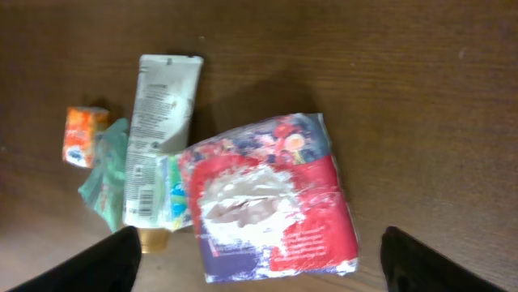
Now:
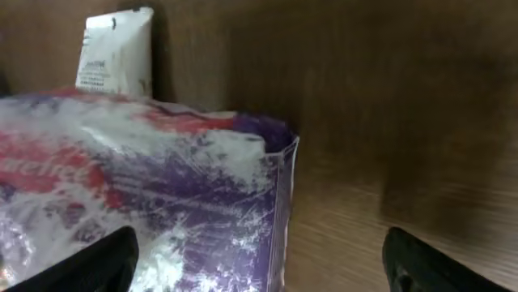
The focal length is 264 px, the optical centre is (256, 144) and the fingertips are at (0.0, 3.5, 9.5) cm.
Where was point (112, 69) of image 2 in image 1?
[172, 90]
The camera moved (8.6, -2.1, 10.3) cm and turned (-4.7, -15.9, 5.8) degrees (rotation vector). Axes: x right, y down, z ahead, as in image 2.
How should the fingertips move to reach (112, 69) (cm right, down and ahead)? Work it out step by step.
Match in image 1: (172, 90)
Lens distortion: small
Corrected for the turn = (172, 90) rotated by (4.7, 15.9, -5.8) degrees = (241, 75)
Shift in x = 241 − 112 = 129 px
Pixels from centre = 241 − 256 = -15 px
Depth = (focal length × move right − pixels from centre × move ahead) ÷ shift = (264 × 8.6 − (-15) × 10.3) ÷ 129 = (2270.4 − (-154.5)) ÷ 129 = 2424.9 ÷ 129 = 18.8 cm
Right of the camera ≈ -10.4 cm
Down from the camera ≈ -5.4 cm
Offset = (right, down, depth) − fingertips = (-10.4, -5.4, 18.8) − (0.0, 3.5, 9.5) = (-10.4, -8.9, 9.3) cm
Between the fingers? no
